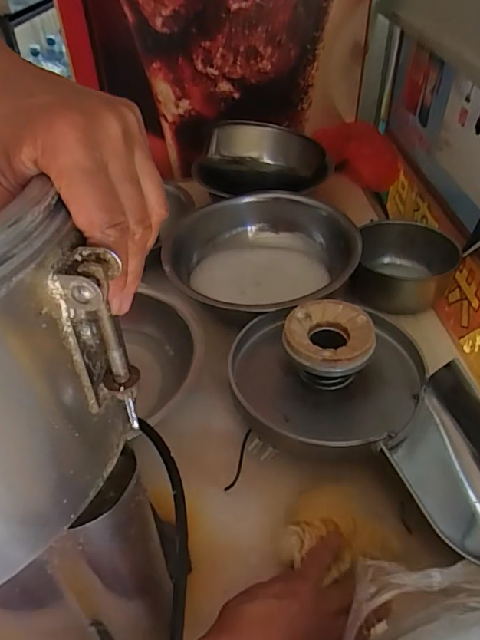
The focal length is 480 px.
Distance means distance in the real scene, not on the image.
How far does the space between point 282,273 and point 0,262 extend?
69.8 cm

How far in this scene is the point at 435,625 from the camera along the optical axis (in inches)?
13.58

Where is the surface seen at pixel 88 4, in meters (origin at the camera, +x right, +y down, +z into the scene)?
(-0.340, -0.709, 1.072)

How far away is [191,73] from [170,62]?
49mm

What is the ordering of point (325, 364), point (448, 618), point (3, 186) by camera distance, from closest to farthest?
point (3, 186) → point (448, 618) → point (325, 364)

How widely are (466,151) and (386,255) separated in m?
0.213

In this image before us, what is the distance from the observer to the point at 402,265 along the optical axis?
0.882 metres

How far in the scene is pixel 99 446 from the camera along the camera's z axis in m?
0.250

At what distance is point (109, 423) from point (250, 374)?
1.312ft

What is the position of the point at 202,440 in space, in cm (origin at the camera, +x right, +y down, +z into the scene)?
(-5.0, 15.7, 62.3)

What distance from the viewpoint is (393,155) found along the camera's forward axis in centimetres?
116.5

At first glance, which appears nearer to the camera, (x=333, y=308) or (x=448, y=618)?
(x=448, y=618)

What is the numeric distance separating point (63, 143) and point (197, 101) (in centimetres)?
101.6

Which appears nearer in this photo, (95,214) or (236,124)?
(95,214)

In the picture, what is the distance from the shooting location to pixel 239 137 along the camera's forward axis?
2.970 feet

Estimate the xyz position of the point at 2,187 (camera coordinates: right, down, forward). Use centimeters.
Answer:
(-10.1, -5.7, 20.4)

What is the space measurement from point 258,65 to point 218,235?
44.6 centimetres

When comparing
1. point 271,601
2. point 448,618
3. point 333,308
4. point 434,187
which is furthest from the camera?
point 434,187

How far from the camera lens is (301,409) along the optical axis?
0.604 metres

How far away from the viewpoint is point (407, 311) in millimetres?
792

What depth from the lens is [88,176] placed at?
0.201m

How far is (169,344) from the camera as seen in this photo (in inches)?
28.05

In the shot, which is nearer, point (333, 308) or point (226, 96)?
point (333, 308)
